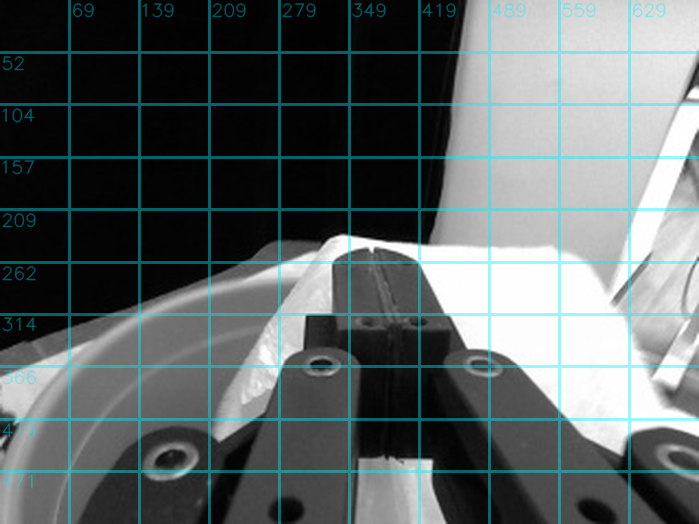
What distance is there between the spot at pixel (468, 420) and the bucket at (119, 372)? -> 0.21 meters.
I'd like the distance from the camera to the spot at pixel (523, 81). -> 1.67 meters.
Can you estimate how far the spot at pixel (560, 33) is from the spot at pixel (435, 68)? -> 0.44 meters.
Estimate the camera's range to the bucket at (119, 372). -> 0.22 meters.
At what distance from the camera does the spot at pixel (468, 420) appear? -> 0.06 meters.
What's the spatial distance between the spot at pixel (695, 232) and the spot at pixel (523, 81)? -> 1.80 meters.
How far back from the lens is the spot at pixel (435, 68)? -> 1.48 meters.
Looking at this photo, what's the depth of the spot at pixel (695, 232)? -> 2.76 meters.
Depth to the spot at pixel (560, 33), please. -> 1.56 meters.
